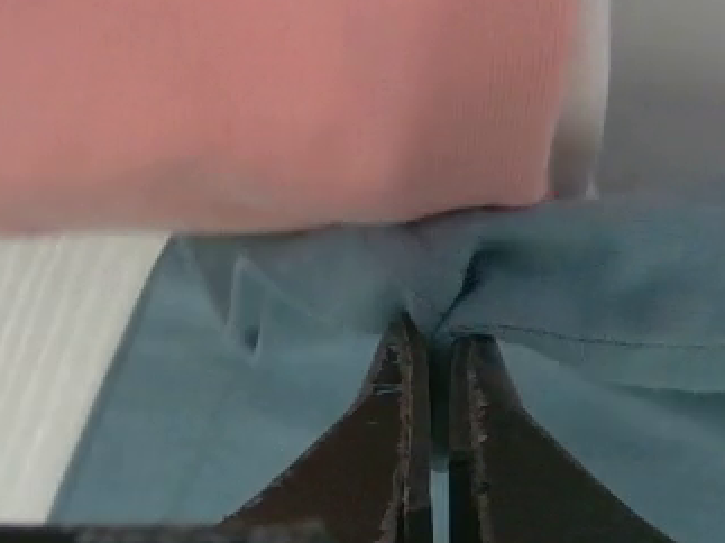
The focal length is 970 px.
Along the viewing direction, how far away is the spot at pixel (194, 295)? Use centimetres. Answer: 22.0 centimetres
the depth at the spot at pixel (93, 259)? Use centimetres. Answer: 22.3 centimetres
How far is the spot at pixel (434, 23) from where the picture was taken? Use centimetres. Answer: 13.1 centimetres
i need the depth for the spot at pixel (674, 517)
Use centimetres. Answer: 21.1 centimetres
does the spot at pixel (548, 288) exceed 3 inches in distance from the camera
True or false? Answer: True
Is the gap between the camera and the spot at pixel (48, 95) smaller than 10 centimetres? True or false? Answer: False
